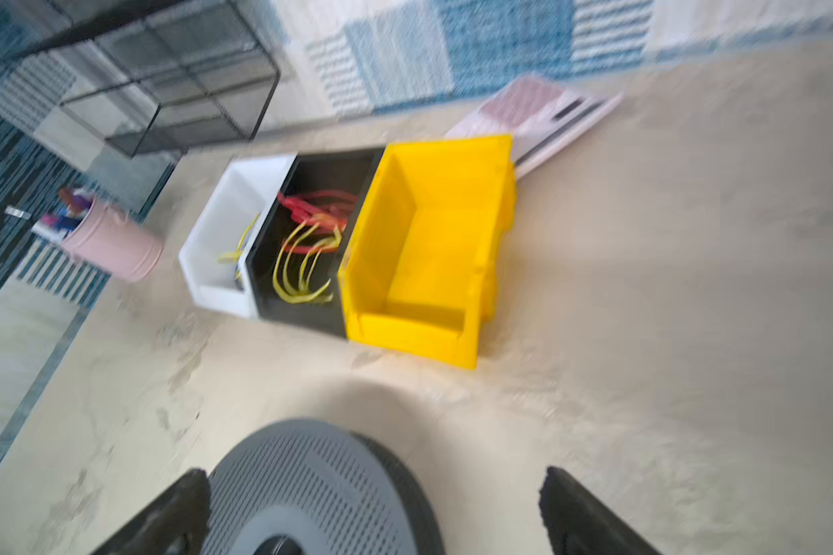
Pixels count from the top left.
gripper advance to level with the grey perforated plastic spool at <309, 482>: 3.9 in
left/right shift for the grey perforated plastic spool at <309, 482>: left 1.8 in
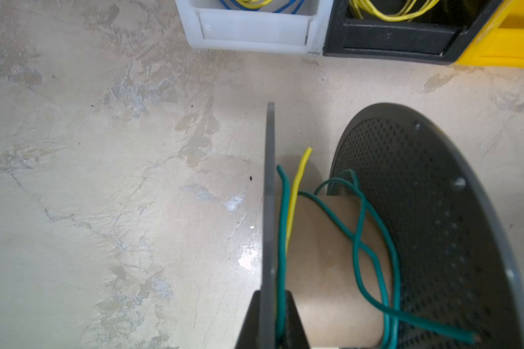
gripper advance to level with the white bin at <216, 28>: 6.1 in
left/right shift for the white bin at <216, 28>: left 1.8 in
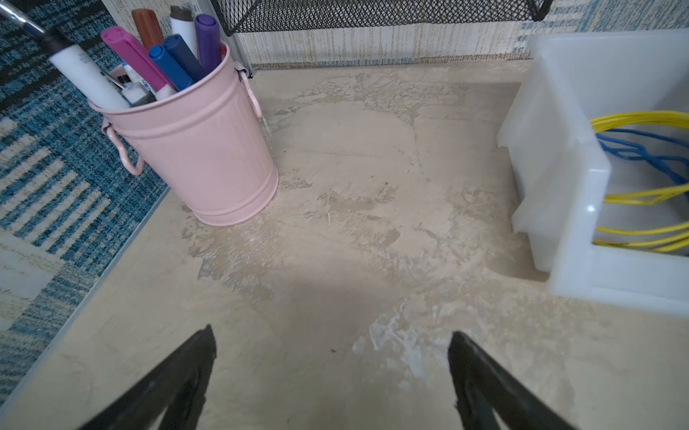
gripper advance to level with the white bin at <594, 73>: 5.9 in
left/right shift for the white bin at <594, 73>: right 8.4 in
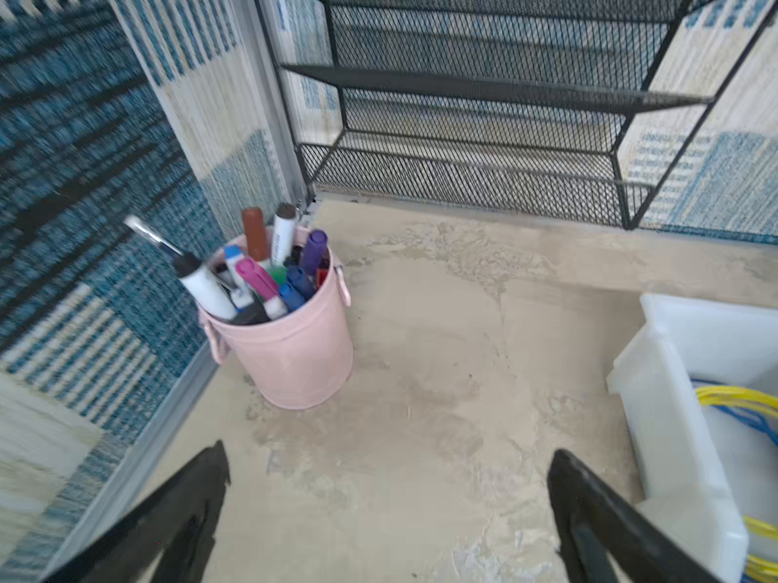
gripper advance to level with the white bin at <715, 472>: 1.8 in
left/right shift for the white bin at <715, 472>: right 6.7 in
